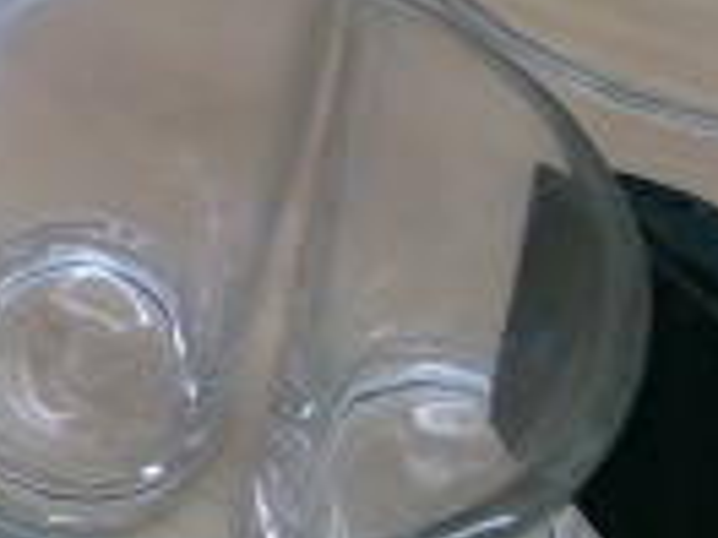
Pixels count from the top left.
The photo places point column 475, row 24 at a depth of 104 mm.
Taking depth into account, point column 671, row 453 and point column 35, row 19 are 62 mm apart.
The segment joining point column 307, row 111 and point column 149, row 78 has a length of 16 mm.
The distance of point column 35, row 100 from point column 57, row 35 is about 8 mm.
The distance between the lens and point column 149, row 78 is 113 mm.
